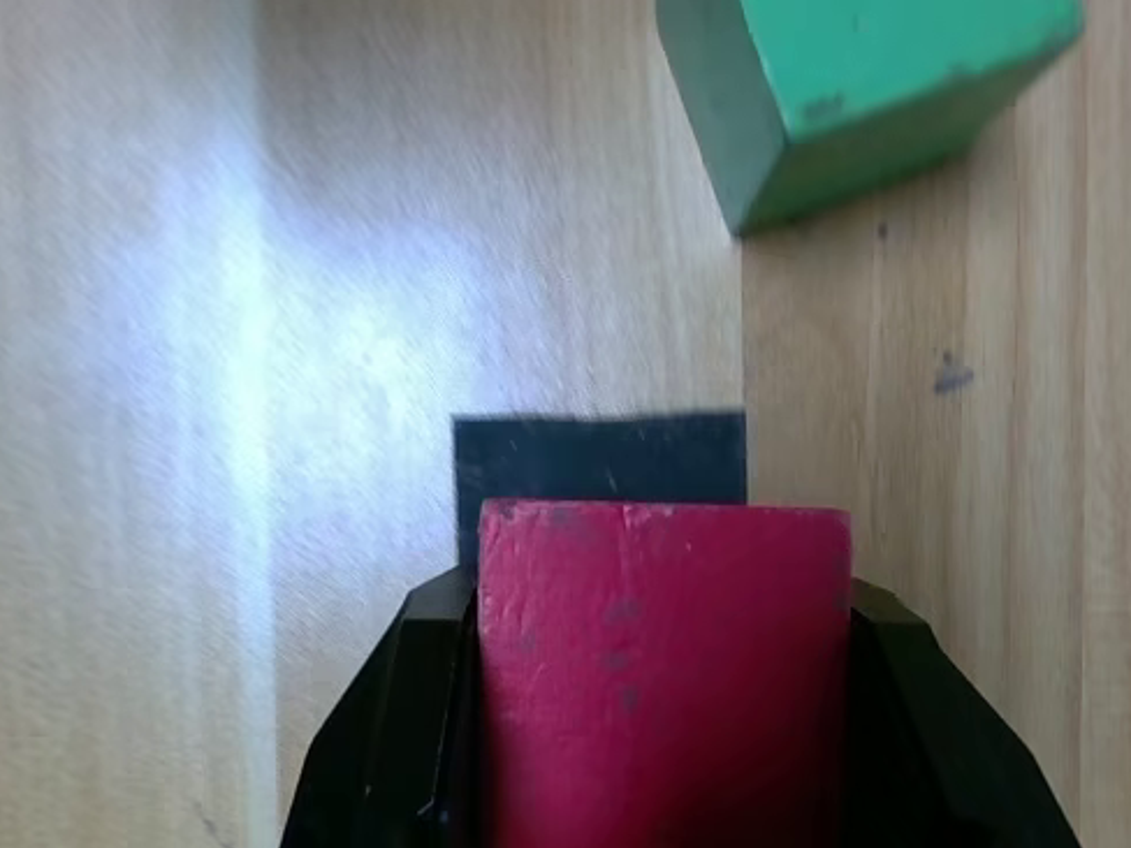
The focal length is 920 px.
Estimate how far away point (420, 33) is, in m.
0.157
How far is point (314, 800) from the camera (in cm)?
8.1
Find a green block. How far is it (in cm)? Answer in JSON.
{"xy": [821, 98], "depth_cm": 11.7}
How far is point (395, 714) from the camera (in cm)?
9.2
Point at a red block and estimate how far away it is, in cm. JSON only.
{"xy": [661, 642], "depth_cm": 10.4}
